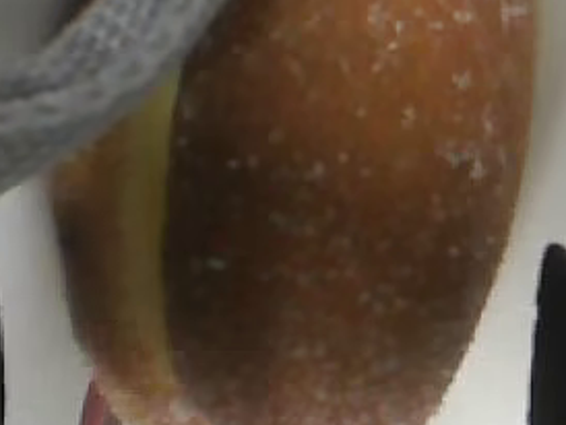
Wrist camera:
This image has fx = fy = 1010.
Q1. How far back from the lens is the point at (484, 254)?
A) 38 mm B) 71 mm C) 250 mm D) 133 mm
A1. D) 133 mm

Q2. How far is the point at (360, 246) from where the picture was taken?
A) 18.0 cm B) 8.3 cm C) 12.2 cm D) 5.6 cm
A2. C) 12.2 cm

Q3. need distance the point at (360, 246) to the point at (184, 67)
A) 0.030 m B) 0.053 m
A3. A) 0.030 m

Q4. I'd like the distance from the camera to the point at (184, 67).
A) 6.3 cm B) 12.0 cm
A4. B) 12.0 cm

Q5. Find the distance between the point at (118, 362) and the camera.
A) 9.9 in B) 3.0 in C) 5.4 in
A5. C) 5.4 in

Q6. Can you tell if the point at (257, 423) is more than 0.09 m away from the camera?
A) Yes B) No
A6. A) Yes

